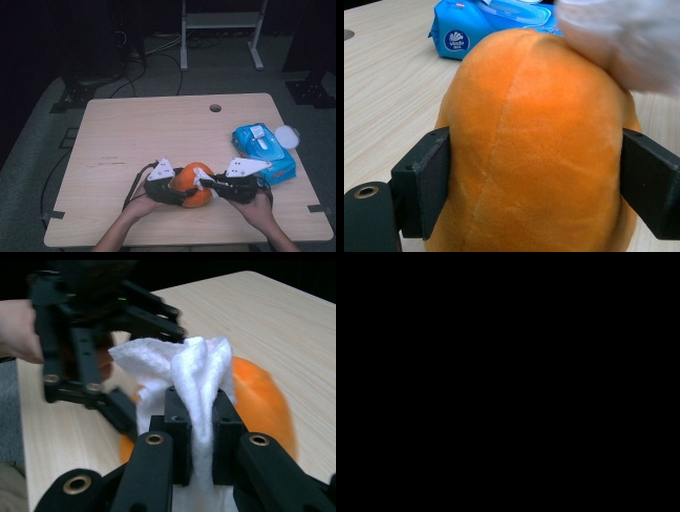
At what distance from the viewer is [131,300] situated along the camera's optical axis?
7.56 inches

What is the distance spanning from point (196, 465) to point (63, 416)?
0.787 ft

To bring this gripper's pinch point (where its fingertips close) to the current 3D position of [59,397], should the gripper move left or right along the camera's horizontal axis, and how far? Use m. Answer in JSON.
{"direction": "left", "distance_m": 0.070}

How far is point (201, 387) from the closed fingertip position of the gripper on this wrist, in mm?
26

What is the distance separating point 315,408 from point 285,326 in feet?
0.65

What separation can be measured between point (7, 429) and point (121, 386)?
108.3 cm

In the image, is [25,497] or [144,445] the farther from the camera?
[25,497]

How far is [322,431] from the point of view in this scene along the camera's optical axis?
0.25m

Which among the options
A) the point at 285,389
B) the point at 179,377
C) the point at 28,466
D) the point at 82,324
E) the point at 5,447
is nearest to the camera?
the point at 179,377

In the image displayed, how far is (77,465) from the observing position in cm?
23.0

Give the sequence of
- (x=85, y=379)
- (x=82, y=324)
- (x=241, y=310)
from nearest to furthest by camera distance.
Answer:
(x=85, y=379) < (x=82, y=324) < (x=241, y=310)

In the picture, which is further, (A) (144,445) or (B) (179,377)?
(B) (179,377)

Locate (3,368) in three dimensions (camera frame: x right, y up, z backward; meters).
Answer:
(-1.038, 0.109, -1.441)

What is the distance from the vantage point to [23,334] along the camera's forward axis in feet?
0.62

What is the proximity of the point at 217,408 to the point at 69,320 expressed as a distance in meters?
0.12

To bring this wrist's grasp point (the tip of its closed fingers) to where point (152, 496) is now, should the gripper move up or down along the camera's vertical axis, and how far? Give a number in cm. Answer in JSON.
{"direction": "down", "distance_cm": 1.7}

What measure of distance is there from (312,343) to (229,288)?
26.2 centimetres

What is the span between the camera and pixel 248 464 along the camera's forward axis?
6.0 cm

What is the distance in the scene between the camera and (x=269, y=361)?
13.36 inches

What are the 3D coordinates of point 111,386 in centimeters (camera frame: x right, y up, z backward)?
(-7.7, -0.1, -31.3)

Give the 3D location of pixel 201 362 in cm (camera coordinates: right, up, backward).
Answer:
(1.4, 0.9, -9.1)

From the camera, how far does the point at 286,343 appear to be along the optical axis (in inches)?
14.66

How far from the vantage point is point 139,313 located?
175 mm

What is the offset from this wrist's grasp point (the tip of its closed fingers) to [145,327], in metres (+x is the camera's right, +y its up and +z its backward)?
(-0.027, 0.052, -0.066)

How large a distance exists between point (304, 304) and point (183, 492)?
52.7 centimetres

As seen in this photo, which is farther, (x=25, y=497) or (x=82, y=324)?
(x=25, y=497)

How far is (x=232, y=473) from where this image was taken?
0.07 metres
